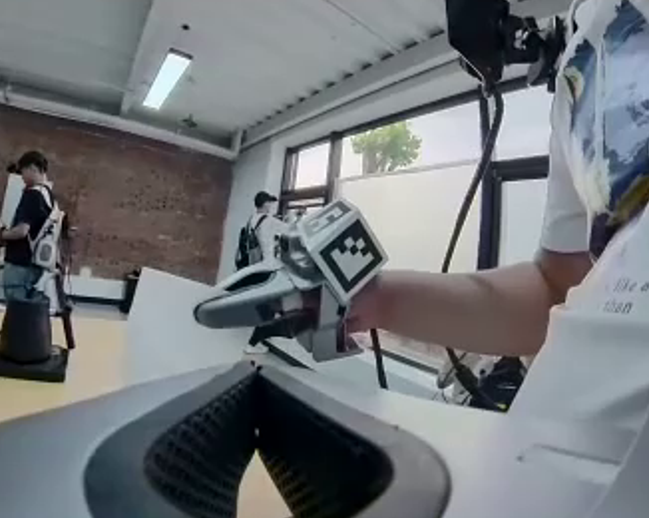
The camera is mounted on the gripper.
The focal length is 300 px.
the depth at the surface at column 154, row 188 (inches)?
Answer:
~148.3 inches
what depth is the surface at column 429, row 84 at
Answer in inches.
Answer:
~85.5 inches
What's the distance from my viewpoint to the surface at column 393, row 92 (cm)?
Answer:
~239.0 centimeters
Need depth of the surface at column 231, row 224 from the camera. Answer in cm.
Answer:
~442.0 centimeters
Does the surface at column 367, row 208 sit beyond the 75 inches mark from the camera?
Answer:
yes
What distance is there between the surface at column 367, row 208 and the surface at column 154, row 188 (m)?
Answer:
~3.004 meters
